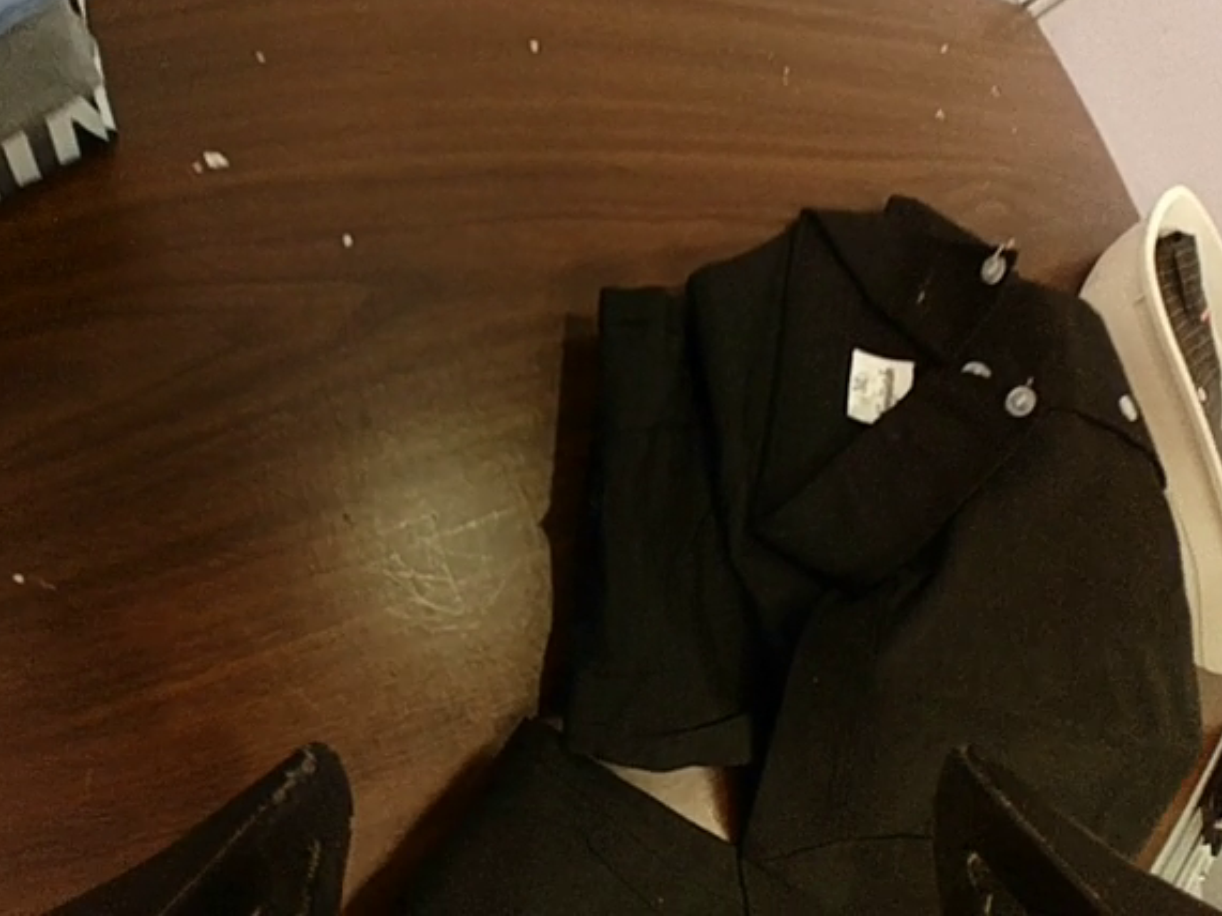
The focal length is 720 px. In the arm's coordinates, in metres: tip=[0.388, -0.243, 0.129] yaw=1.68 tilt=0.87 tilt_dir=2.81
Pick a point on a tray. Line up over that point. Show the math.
Tray: at (1195, 424)
Spot straight below the gripper: (457, 724)
Error right in the image ≈ 0.372 m
Error up in the image ≈ 0.127 m
Image right, in the arm's axes = (cos(yaw), sin(yaw)) = (cos(1.68), sin(1.68)) = (-0.109, 0.994)
Image up, in the arm's axes = (-sin(yaw), cos(yaw)) = (-0.994, -0.109)
Move = error right * image right + error up * image up = 0.372 * (-0.109, 0.994) + 0.127 * (-0.994, -0.109) = (-0.167, 0.356) m
Goal = tip + move = (0.388, -0.243) + (-0.167, 0.356) = (0.221, 0.113) m
Length of the move = sqrt((-0.167)^2 + 0.356^2) = 0.393 m
Lined up before the move (within 0.02 m)? 0.393 >= 0.02, so no
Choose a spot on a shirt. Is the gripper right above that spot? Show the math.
Shirt: at (895, 531)
Spot straight below the gripper: (457, 724)
Error right in the image ≈ 0.134 m
Error up in the image ≈ 0.062 m
Image right, in the arm's axes = (cos(yaw), sin(yaw)) = (cos(1.68), sin(1.68)) = (-0.109, 0.994)
Image up, in the arm's axes = (-sin(yaw), cos(yaw)) = (-0.994, -0.109)
Move = error right * image right + error up * image up = 0.134 * (-0.109, 0.994) + 0.062 * (-0.994, -0.109) = (-0.076, 0.126) m
Goal = tip + move = (0.388, -0.243) + (-0.076, 0.126) = (0.312, -0.117) m
Length of the move = sqrt((-0.076)^2 + 0.126^2) = 0.147 m
Lined up (within 0.02 m)? 0.147 >= 0.02, so no
